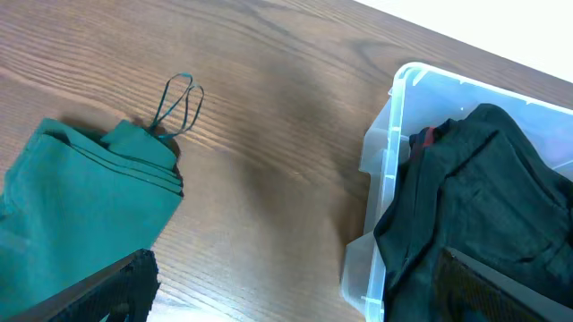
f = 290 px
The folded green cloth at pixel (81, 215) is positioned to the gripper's left.
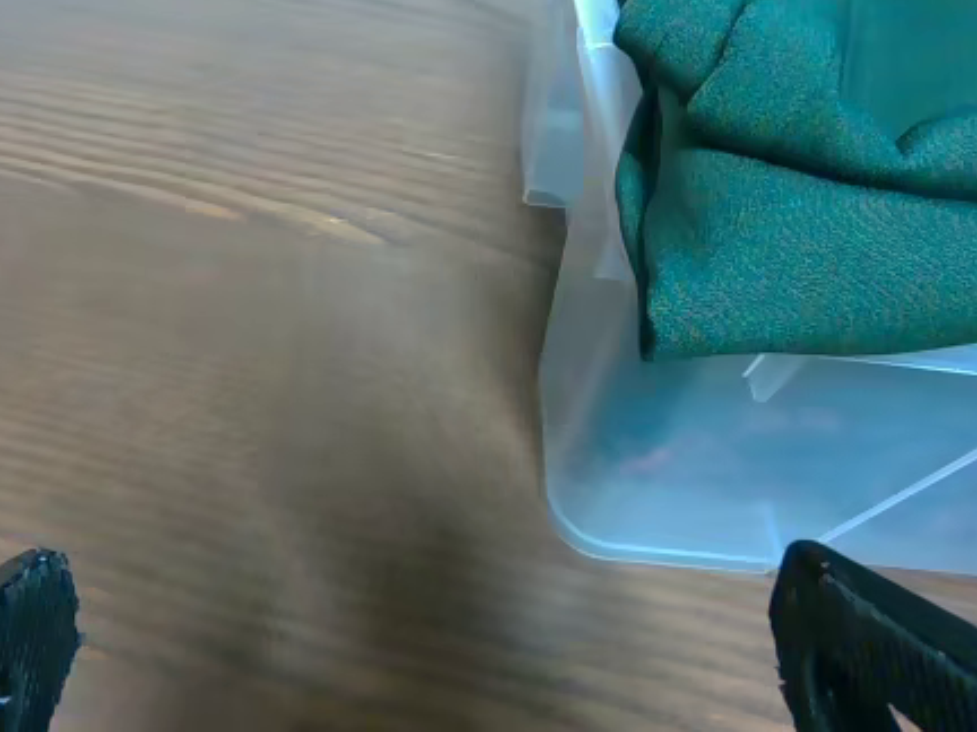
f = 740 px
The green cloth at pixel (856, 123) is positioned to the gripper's right.
